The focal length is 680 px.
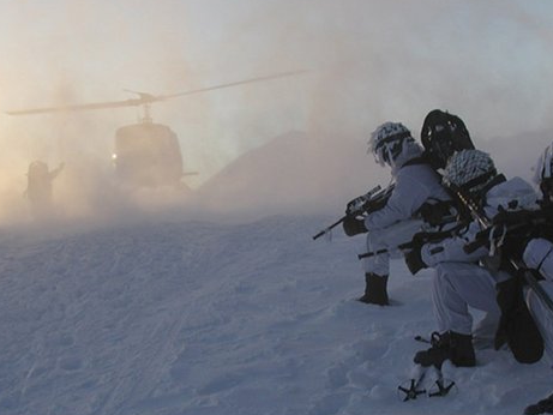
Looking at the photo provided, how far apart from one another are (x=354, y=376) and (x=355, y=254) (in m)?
5.64

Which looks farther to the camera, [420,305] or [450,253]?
[420,305]

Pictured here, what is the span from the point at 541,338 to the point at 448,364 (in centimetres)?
101

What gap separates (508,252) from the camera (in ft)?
12.6

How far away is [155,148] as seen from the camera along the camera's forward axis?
37.4 meters

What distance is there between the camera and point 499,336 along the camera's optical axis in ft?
12.8

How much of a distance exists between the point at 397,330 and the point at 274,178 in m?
26.4

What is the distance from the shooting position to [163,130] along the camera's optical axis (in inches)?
1545

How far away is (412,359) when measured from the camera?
16.1 feet

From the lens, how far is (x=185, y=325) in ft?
22.3

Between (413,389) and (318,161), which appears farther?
(318,161)

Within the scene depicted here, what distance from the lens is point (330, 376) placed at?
468 centimetres

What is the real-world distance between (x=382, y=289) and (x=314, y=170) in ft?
81.1

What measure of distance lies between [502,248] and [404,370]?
50.8 inches

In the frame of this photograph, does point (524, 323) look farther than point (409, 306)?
No

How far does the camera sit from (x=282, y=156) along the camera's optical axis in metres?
38.3

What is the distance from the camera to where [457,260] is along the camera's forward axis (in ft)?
15.0

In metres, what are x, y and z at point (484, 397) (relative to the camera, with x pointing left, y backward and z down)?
(-1.22, -3.92, 1.12)

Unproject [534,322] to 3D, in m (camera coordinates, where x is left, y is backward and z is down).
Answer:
(-1.42, -3.65, 0.63)

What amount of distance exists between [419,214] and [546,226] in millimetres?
2600

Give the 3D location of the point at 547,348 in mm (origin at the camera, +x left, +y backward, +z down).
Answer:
(-1465, -3577, 763)

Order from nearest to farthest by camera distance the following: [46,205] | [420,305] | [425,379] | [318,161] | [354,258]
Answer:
1. [425,379]
2. [420,305]
3. [354,258]
4. [46,205]
5. [318,161]

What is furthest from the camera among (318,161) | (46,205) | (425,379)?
(318,161)
